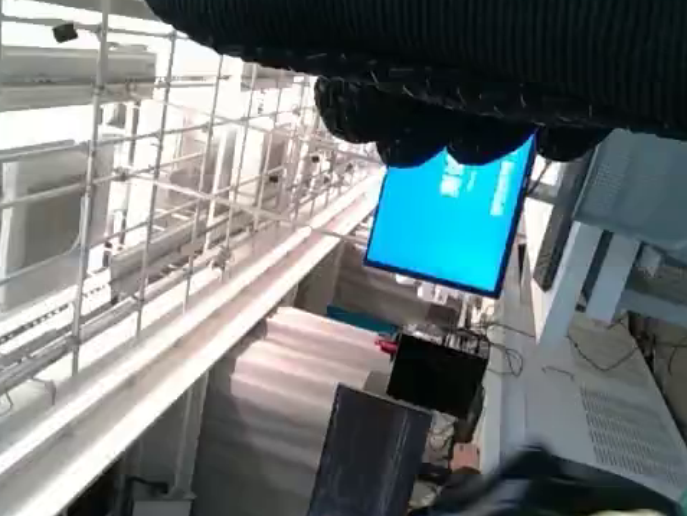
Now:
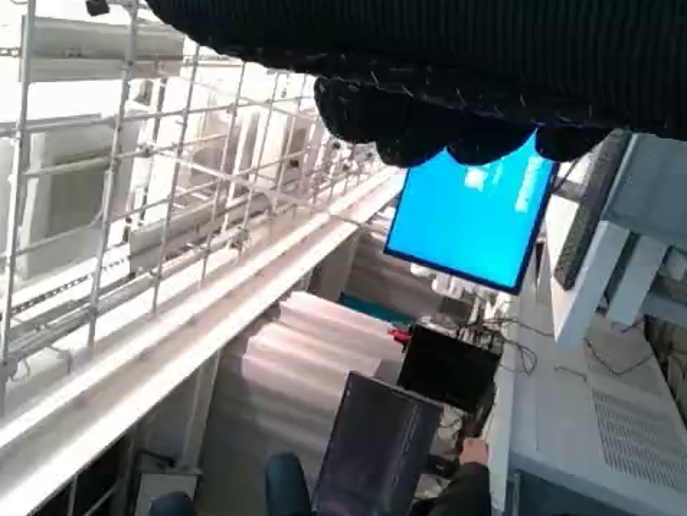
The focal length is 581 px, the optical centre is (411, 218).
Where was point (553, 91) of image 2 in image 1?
on the gripper
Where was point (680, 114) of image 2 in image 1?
on the gripper
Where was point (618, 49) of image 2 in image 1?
on the gripper
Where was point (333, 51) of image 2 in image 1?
on the gripper
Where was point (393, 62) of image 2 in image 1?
on the gripper
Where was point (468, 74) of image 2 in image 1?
on the gripper
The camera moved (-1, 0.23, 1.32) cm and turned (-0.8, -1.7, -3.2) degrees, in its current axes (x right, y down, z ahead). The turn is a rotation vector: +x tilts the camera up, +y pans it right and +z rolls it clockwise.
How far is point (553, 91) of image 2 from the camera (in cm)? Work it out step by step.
In image 1: it moves with the camera, so can't triangulate
Depth ~ 6.1 cm
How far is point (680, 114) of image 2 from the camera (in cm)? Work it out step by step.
In image 1: it moves with the camera, so can't triangulate
Depth ~ 5.7 cm
